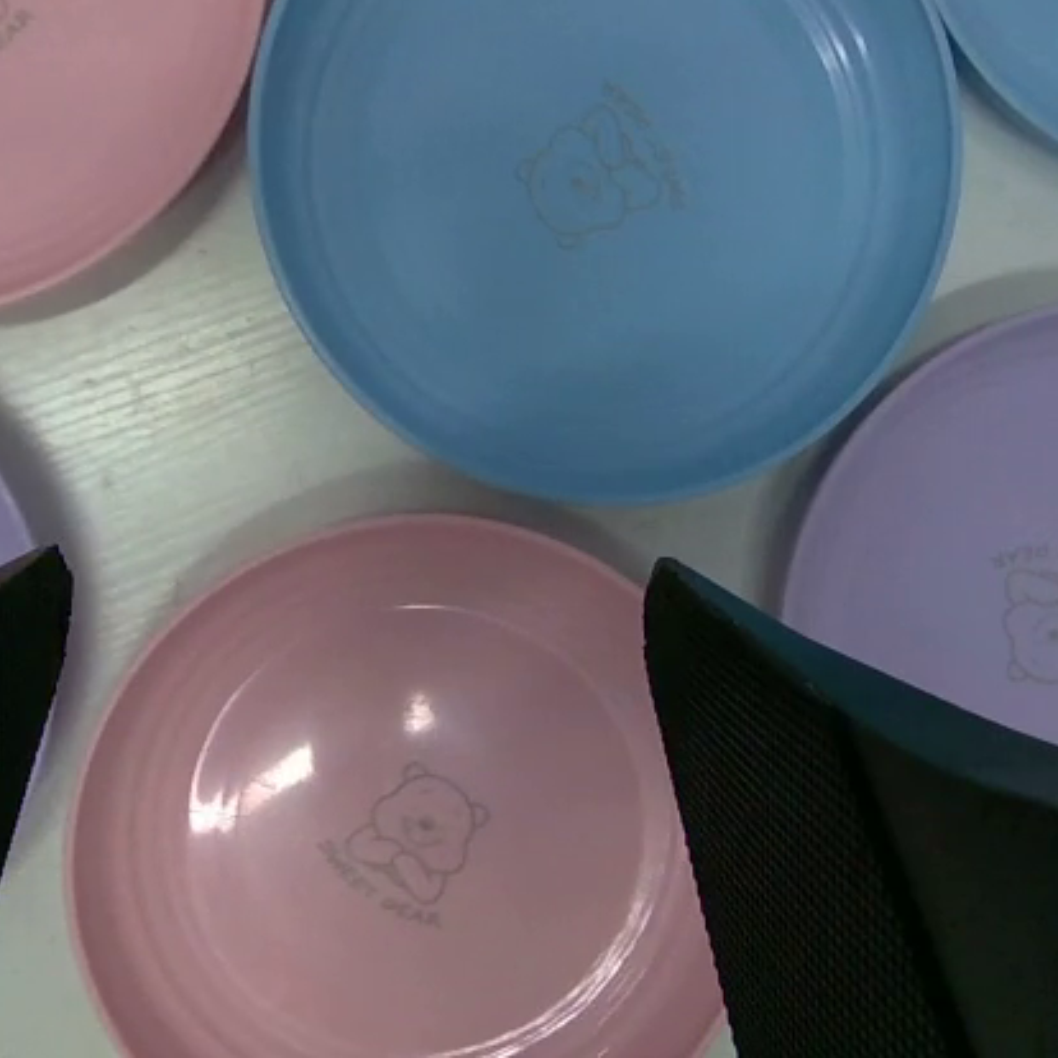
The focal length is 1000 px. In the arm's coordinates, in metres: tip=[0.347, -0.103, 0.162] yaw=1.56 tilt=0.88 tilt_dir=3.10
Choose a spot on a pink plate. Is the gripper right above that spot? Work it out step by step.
Pink plate: at (374, 826)
Going straight down, the gripper lands at: (356, 509)
Gap right in the picture ~ 0.007 m
Gap up in the picture ~ -0.095 m
Picture right, in the arm's axes = (cos(yaw), sin(yaw)) = (cos(1.56), sin(1.56)) = (0.011, 1.000)
Picture up, in the arm's axes = (-sin(yaw), cos(yaw)) = (-1.000, 0.011)
Move = gap right * picture right + gap up * picture up = 0.007 * (0.011, 1.000) + (-0.095) * (-1.000, 0.011) = (0.095, 0.006) m
New position = tip + move = (0.347, -0.103) + (0.095, 0.006) = (0.442, -0.097) m
Length of the move = sqrt(0.095**2 + 0.006**2) = 0.095 m
Lined up (within 0.02 m)? 0.095 >= 0.02, so no
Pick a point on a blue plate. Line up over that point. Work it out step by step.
Blue plate: at (606, 157)
Going straight down, the gripper lands at: (356, 509)
Gap right in the picture ~ 0.073 m
Gap up in the picture ~ 0.107 m
Picture right, in the arm's axes = (cos(yaw), sin(yaw)) = (cos(1.56), sin(1.56)) = (0.011, 1.000)
Picture up, in the arm's axes = (-sin(yaw), cos(yaw)) = (-1.000, 0.011)
Move = gap right * picture right + gap up * picture up = 0.073 * (0.011, 1.000) + 0.107 * (-1.000, 0.011) = (-0.106, 0.074) m
New position = tip + move = (0.347, -0.103) + (-0.106, 0.074) = (0.241, -0.029) m
Length of the move = sqrt((-0.106)**2 + 0.074**2) = 0.129 m
Lined up before moving (within 0.02 m)? 0.129 >= 0.02, so no
